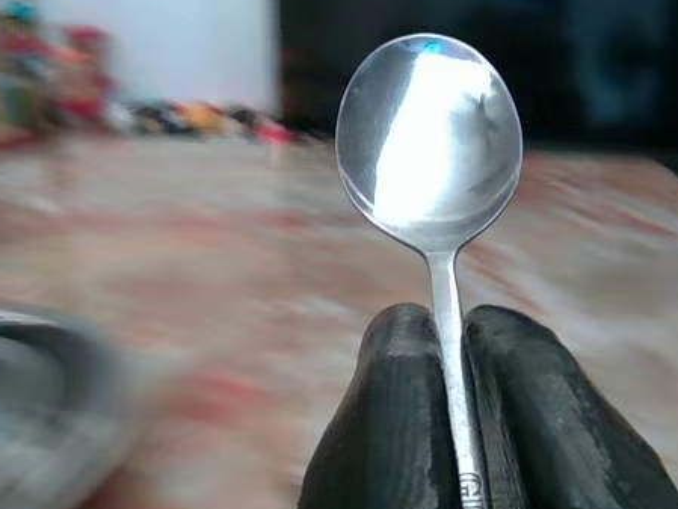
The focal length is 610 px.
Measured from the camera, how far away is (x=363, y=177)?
128 millimetres

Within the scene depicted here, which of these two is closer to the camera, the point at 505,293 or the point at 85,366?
the point at 85,366

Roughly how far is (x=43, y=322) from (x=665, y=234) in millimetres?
471

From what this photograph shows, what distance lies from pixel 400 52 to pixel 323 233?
0.38 meters

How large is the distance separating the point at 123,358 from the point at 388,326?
0.18m

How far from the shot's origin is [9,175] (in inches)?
31.77

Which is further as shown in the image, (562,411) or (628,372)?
(628,372)

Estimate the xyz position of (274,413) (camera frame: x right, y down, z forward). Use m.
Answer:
(-0.030, 0.074, 0.284)

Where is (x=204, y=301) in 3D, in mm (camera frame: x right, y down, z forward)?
(-86, 31, 400)

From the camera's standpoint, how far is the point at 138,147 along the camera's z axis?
3.011ft

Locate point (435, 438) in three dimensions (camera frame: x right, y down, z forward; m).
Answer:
(0.010, 0.019, 0.063)

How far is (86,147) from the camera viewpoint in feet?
2.99

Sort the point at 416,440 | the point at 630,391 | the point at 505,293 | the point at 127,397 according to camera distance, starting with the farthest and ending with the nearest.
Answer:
the point at 505,293, the point at 630,391, the point at 127,397, the point at 416,440

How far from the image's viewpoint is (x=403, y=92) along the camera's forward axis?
13.1cm

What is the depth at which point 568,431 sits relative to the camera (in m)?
0.06

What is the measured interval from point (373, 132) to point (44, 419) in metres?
0.16

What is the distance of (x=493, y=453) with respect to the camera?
0.235ft

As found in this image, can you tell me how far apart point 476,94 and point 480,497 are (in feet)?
0.28

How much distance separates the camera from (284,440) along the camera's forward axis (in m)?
0.27

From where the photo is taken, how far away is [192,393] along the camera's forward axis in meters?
0.30

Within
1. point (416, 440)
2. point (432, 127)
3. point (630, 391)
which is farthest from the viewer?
point (630, 391)

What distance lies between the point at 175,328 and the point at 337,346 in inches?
3.90
